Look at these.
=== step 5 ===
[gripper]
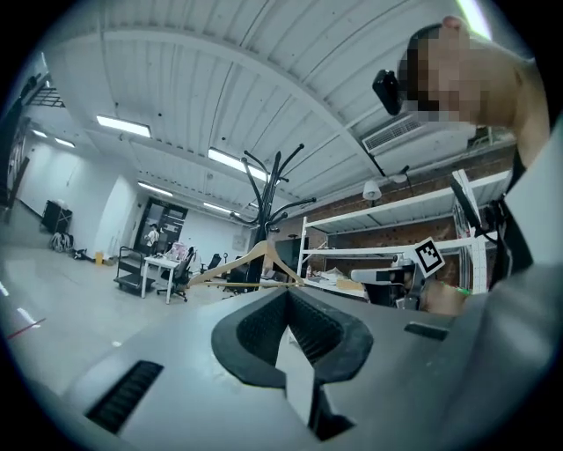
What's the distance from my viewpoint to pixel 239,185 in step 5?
10.6 ft
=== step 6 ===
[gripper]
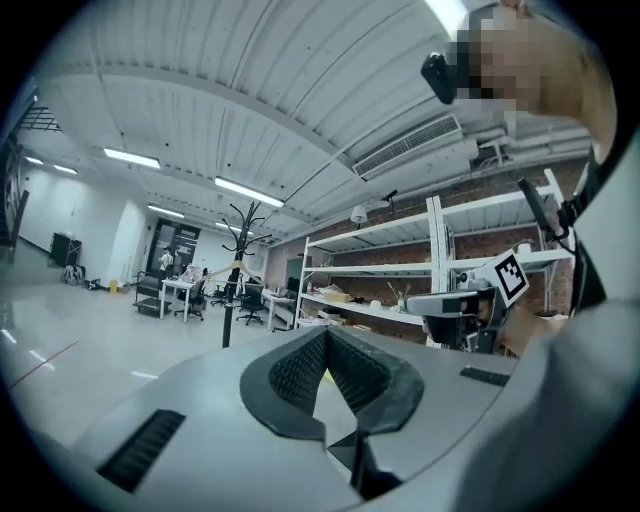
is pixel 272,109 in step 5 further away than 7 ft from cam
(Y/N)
N
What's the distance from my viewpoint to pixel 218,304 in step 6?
14.2 ft
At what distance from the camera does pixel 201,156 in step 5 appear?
7.3 ft
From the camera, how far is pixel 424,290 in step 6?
5.1 ft
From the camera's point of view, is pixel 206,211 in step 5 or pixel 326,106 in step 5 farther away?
Pixel 206,211 in step 5
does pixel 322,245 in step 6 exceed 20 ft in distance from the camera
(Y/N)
N
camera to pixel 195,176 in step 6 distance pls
7.4 ft
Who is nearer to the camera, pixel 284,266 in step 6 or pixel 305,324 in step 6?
Pixel 305,324 in step 6
